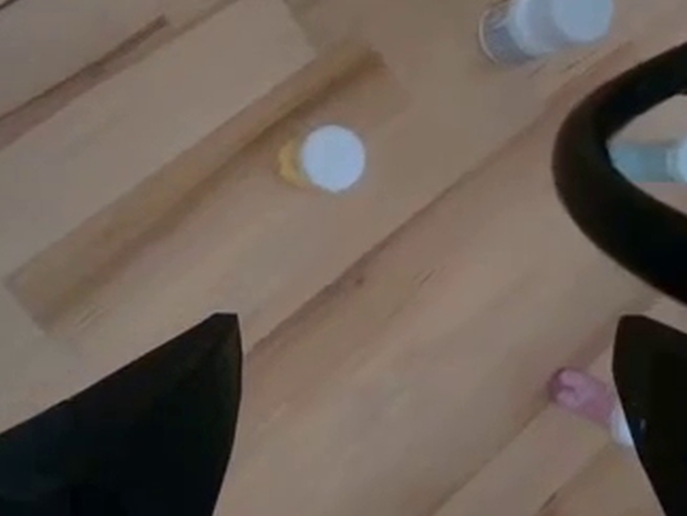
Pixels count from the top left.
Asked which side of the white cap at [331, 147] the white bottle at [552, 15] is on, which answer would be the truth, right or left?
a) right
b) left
a)
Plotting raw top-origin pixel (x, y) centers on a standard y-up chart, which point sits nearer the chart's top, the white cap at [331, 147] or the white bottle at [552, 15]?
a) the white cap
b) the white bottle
a)
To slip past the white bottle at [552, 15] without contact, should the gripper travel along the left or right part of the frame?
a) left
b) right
a)
